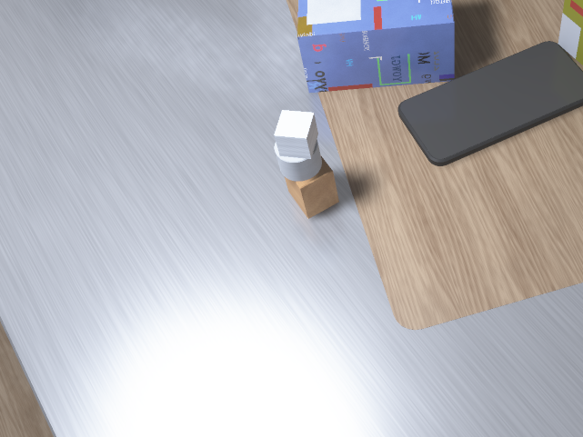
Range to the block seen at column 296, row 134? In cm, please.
55.1 cm
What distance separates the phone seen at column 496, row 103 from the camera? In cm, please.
63.9 cm
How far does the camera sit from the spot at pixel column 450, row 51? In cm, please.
64.1 cm
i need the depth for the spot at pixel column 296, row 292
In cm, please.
58.4 cm
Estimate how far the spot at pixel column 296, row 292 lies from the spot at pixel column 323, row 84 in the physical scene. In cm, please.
19.1 cm
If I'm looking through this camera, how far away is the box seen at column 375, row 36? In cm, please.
63.1 cm
